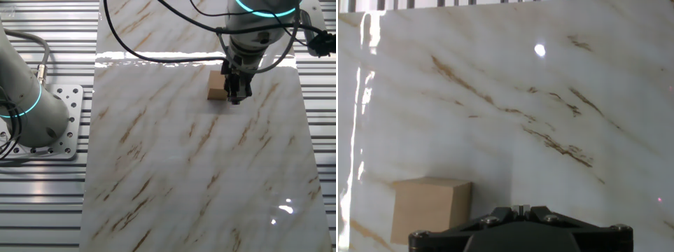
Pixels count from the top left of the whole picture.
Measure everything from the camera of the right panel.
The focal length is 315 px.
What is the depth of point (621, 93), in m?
0.340
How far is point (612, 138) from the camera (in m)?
0.337
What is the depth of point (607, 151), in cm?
33.6
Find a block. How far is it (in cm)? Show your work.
Location: (430, 209)
Opposite edges: (394, 210), (470, 213)
Span in the image = √((470 − 394)² + (213 − 210)²) = 76 px
True span ≈ 7.7 cm
Depth = focal length × true span / span in the image = 315 × 7.7 / 76 = 31.9 cm
